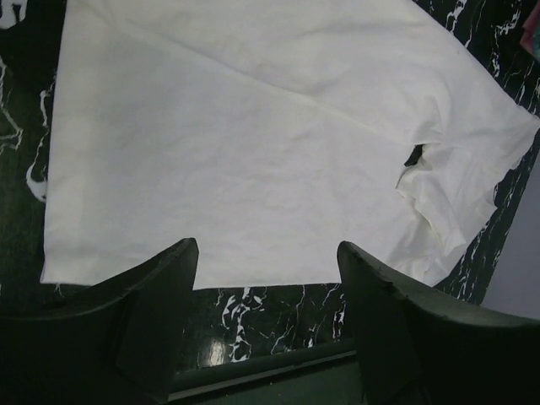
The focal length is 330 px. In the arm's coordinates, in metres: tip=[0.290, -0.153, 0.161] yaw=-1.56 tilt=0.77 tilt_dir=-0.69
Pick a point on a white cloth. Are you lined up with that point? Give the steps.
White cloth: at (250, 126)
Spot straight below the gripper: (170, 181)
Offset right in the image ≈ 0.073 m
Offset up in the image ≈ 0.042 m
Image right, in the arm's axes = (cos(yaw), sin(yaw)) = (cos(-1.56), sin(-1.56)) = (0.011, -1.000)
Image up, in the arm's axes = (-sin(yaw), cos(yaw)) = (1.000, 0.011)
Move = offset right * image right + offset up * image up = 0.073 * (0.011, -1.000) + 0.042 * (1.000, 0.011) = (0.043, -0.073) m
Goal = tip + move = (0.290, -0.153) + (0.043, -0.073) = (0.333, -0.226) m
Distance to move = sqrt(0.043^2 + (-0.073)^2) = 0.085 m
Lined up (within 0.02 m)? 0.085 >= 0.02, so no
